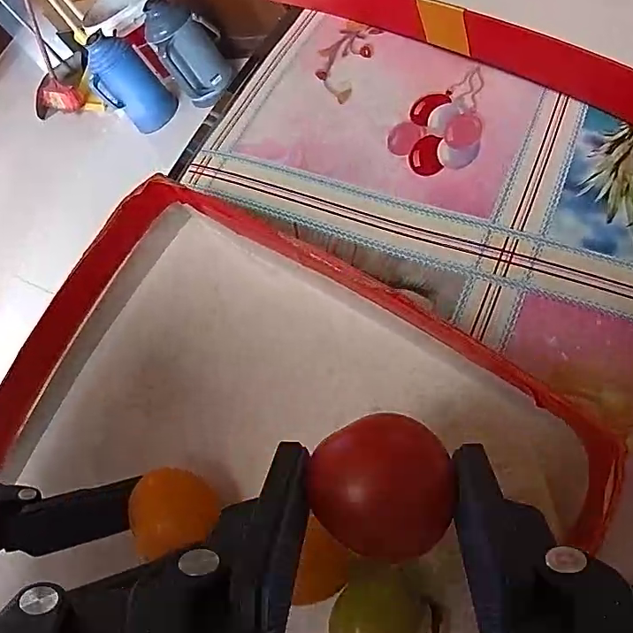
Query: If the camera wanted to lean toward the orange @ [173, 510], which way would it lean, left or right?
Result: Left
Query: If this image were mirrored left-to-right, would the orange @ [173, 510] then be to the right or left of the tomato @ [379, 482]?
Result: Right
